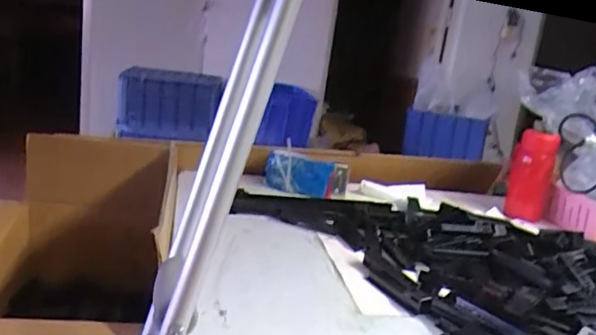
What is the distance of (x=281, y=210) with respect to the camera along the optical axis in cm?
89.6

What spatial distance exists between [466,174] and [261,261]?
0.80m

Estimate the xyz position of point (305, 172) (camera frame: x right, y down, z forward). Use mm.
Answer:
(15, 10, 1019)

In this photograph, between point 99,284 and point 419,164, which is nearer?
point 99,284

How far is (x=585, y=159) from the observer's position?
0.94 m

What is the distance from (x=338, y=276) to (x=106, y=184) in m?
0.47

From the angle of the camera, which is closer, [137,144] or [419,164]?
[137,144]

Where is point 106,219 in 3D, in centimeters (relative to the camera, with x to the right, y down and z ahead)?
(-35.8, 9.8, 99.2)

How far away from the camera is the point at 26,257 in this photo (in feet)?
3.47

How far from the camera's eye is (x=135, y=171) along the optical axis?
3.065 feet

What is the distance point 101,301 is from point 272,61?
858mm

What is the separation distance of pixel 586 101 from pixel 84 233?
101.4cm

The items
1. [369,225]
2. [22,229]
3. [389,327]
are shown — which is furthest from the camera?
[22,229]

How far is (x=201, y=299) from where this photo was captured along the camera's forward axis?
0.58 meters

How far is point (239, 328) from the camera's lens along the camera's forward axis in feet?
1.80

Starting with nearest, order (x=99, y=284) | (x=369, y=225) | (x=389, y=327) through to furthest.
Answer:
(x=389, y=327) < (x=369, y=225) < (x=99, y=284)

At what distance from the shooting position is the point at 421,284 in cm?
67.6

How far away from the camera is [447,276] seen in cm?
71.4

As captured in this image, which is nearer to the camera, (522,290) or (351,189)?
(522,290)

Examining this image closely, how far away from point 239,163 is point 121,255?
73.5 centimetres

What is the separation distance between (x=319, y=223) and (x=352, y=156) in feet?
1.24

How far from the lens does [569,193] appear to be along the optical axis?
985 millimetres

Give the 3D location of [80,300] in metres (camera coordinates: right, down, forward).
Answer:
(-0.434, 0.266, 1.056)
